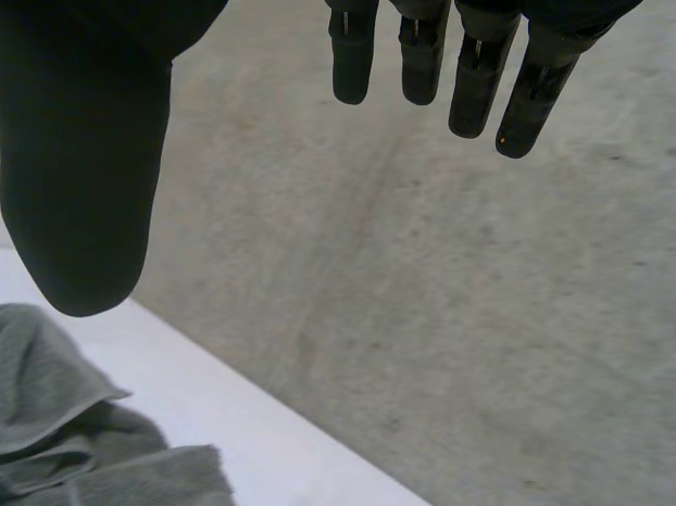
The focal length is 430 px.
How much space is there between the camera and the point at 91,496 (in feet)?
1.100

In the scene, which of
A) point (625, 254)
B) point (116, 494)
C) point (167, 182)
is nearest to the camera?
point (116, 494)

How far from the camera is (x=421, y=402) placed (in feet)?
2.133

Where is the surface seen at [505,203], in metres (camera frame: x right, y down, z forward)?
(0.244, -0.072, 0.622)

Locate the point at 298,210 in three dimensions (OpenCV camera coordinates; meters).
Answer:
(-0.068, -0.073, 0.733)

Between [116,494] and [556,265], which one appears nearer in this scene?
[116,494]

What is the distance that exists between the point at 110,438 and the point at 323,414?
0.354 metres

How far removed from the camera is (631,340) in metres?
0.563

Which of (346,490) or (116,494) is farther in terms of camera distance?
(346,490)

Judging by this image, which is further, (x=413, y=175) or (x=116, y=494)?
(x=413, y=175)

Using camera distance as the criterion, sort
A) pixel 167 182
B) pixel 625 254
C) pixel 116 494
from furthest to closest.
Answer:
pixel 167 182 → pixel 625 254 → pixel 116 494

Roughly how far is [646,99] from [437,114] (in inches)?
10.82

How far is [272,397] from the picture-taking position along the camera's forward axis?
0.725m

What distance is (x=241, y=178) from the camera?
77.4 centimetres

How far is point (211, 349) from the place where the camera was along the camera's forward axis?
0.776 m

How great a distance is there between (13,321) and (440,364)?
530 millimetres

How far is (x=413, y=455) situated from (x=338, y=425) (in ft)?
0.411

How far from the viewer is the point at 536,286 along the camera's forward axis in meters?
0.604

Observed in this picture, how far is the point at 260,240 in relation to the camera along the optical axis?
755 millimetres

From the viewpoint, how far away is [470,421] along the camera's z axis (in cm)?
62.6

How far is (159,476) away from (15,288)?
0.512 metres

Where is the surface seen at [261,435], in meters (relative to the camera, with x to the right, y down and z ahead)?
(-0.112, 0.267, 0.622)

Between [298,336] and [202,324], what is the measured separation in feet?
0.636
